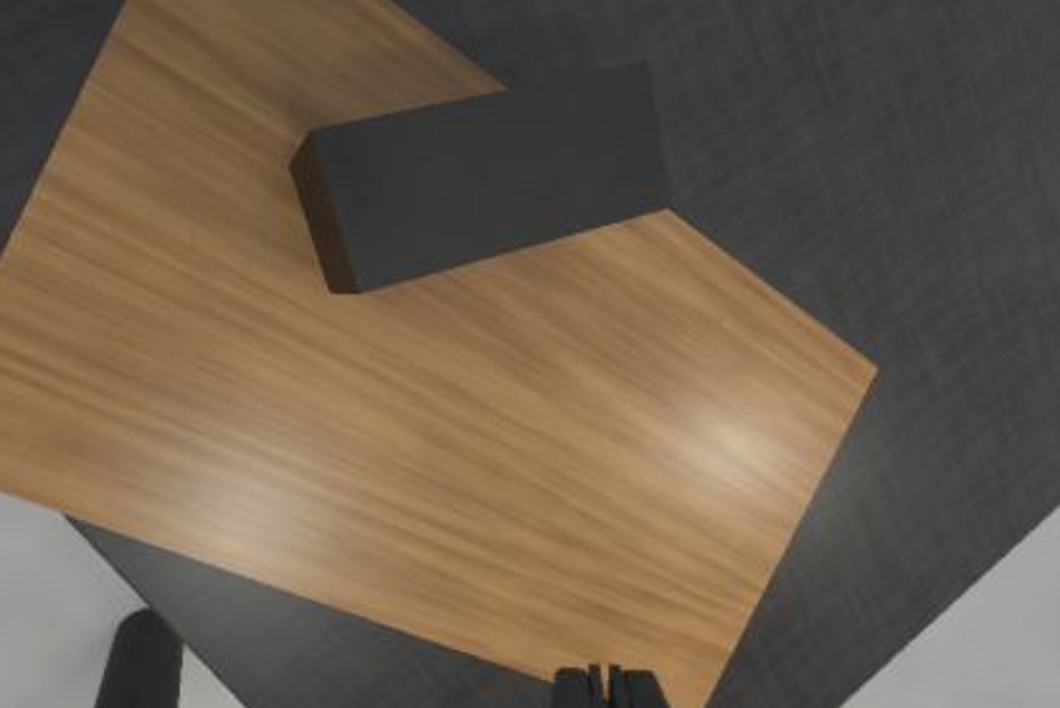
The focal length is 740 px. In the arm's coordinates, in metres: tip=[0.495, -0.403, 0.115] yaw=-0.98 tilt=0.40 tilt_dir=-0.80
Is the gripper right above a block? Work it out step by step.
Block: pixel (480, 176)
Going straight down, the gripper lands at: (336, 418)
Gap right in the picture ~ 0.035 m
Gap up in the picture ~ 0.081 m
Picture right, in the arm's axes = (cos(yaw), sin(yaw)) = (cos(-0.98), sin(-0.98)) = (0.557, -0.830)
Picture up, in the arm's axes = (-sin(yaw), cos(yaw)) = (0.830, 0.557)
Move = gap right * picture right + gap up * picture up = 0.035 * (0.557, -0.830) + 0.081 * (0.830, 0.557) = (0.087, 0.016) m
New position = tip + move = (0.495, -0.403) + (0.087, 0.016) = (0.582, -0.387) m
Length of the move = sqrt(0.087**2 + 0.016**2) = 0.088 m
Lined up (within 0.02 m)? 0.088 >= 0.02, so no
